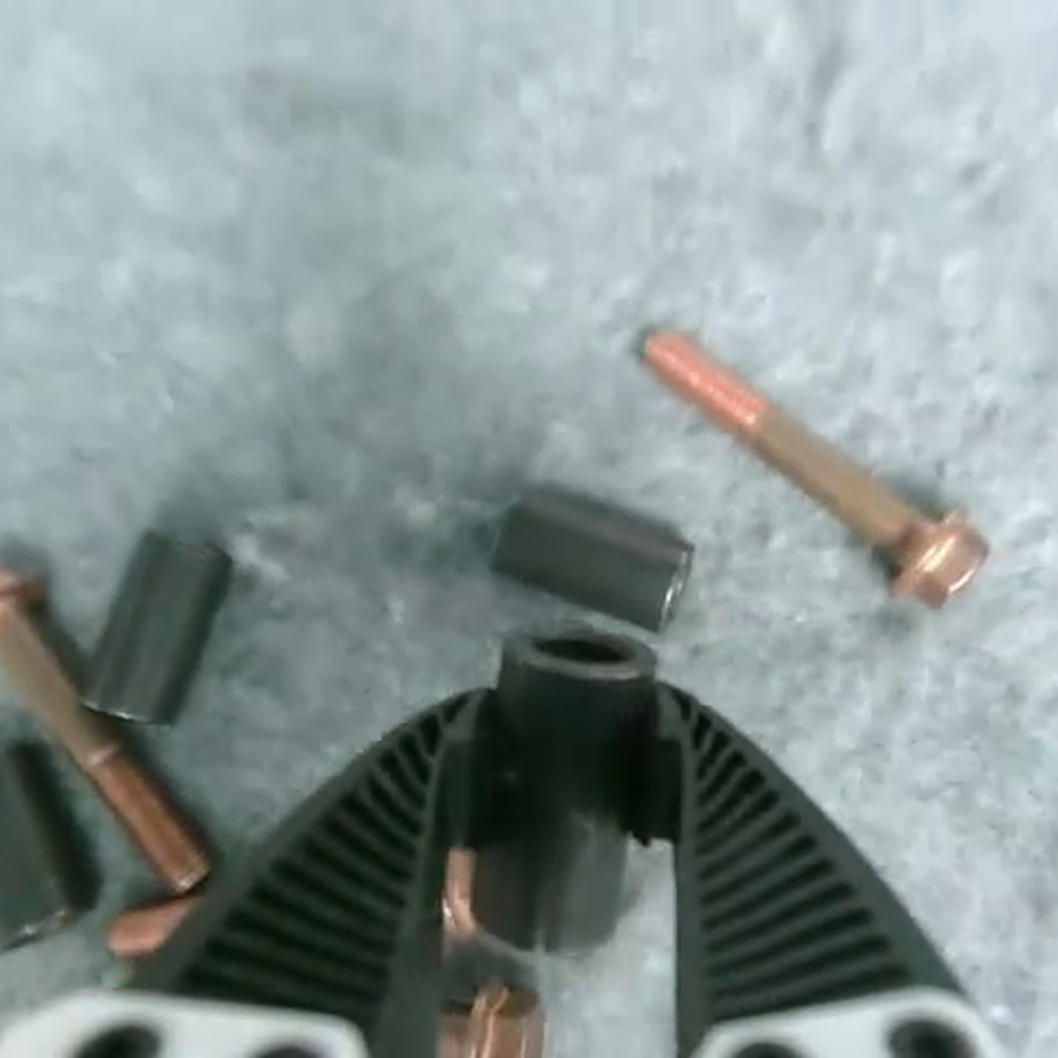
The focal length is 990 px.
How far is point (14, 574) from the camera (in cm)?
19.2
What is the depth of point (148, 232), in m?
0.212
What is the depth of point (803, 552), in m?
0.186
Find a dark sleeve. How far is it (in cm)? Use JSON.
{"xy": [565, 770], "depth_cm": 11.3}
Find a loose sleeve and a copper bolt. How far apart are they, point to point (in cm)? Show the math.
Loose sleeve: pixel (594, 558), depth ≈ 17.5 cm
Copper bolt: pixel (801, 463), depth ≈ 18.2 cm
Offset in the image plane ≈ 4.2 cm
Depth offset = 18.2 - 17.5 = 0.7 cm
Straight-line distance = sqrt(offset in the image plane^2 + depth offset^2) = sqrt(4.2^2 + 0.7^2) = 4.3 cm
